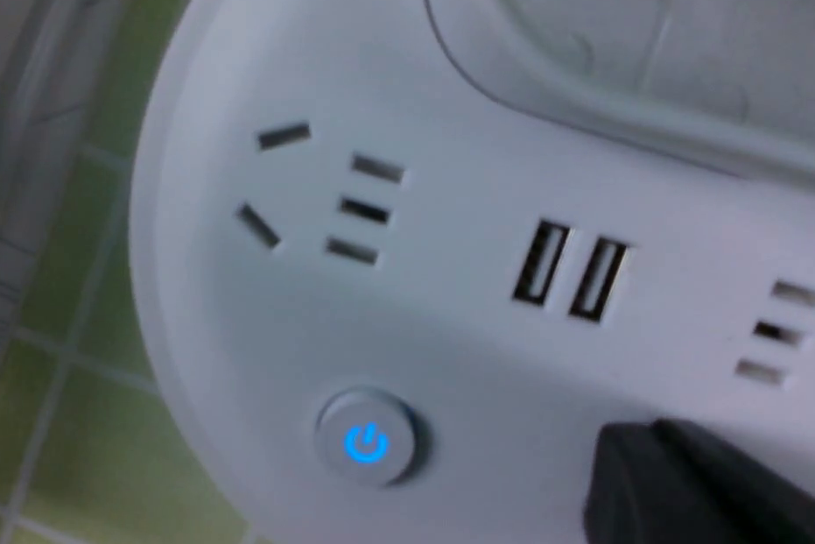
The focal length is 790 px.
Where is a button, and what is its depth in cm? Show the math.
Pixel: (365, 425)
Edges: (322, 412), (411, 459)
Apparent span = √((411 - 322)² + (459 - 412)²) = 101 px
Actual span ≈ 1.5 cm
Depth = focal length × actual span / apparent span = 790 × 1.5 / 101 = 11.7 cm
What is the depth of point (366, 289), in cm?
11.4
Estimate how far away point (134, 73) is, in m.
0.138
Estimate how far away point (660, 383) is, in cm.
11.4
